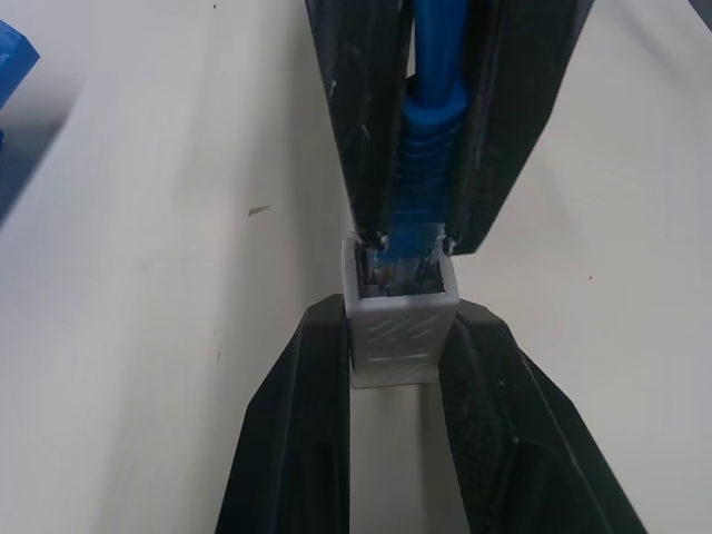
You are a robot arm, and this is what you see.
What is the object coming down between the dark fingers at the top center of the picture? It is a blue cable with a ribbed sleeve near its plug.
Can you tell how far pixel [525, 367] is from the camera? Around 6.8 centimetres.
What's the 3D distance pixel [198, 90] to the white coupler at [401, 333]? Around 13.8 centimetres.
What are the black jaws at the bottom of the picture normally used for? They are used to grip and hold objects.
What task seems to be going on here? A cable's plug is being fitted into a small white socket-like piece, or pulled out of it.
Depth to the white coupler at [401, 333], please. Around 8.2 centimetres.
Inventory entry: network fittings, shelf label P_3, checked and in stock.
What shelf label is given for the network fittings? Shelf P_3
